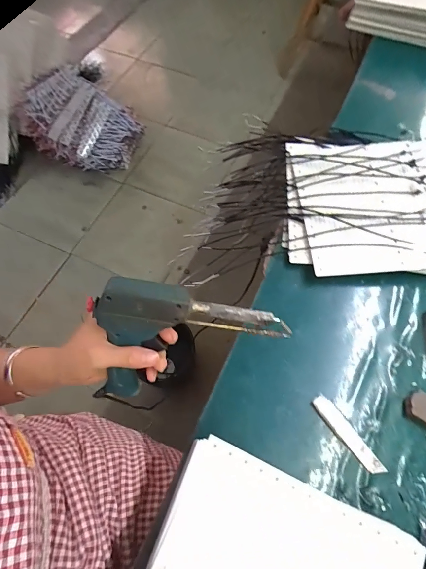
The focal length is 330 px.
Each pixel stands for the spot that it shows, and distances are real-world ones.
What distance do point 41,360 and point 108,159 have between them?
4.742ft

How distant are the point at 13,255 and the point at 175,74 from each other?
1.73 m

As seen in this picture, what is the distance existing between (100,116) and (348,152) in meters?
1.36

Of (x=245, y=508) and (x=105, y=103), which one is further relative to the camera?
(x=105, y=103)

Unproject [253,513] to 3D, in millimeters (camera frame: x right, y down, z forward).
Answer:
(41, 236, 344)

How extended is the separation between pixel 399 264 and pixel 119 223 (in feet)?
4.08

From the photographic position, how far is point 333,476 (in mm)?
389

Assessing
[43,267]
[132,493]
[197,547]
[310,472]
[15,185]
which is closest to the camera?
[197,547]

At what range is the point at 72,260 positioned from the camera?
57.16 inches

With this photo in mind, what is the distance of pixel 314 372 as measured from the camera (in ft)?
1.43

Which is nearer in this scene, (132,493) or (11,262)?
(132,493)

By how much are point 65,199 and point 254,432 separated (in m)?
1.48

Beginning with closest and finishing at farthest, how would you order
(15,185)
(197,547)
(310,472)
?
(197,547)
(310,472)
(15,185)

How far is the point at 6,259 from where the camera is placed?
4.863 ft

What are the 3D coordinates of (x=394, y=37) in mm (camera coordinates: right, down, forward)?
(390, -530, 716)

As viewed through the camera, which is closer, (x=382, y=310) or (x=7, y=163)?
(x=382, y=310)

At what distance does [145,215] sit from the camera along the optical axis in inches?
57.89

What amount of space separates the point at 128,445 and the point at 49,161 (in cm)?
155.4

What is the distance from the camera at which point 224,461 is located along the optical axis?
36.1 centimetres

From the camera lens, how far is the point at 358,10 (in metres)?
0.70

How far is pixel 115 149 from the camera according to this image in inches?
62.68

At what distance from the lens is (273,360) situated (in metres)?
0.44

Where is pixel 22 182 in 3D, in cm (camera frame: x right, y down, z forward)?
(-95.0, -50.6, 166.7)
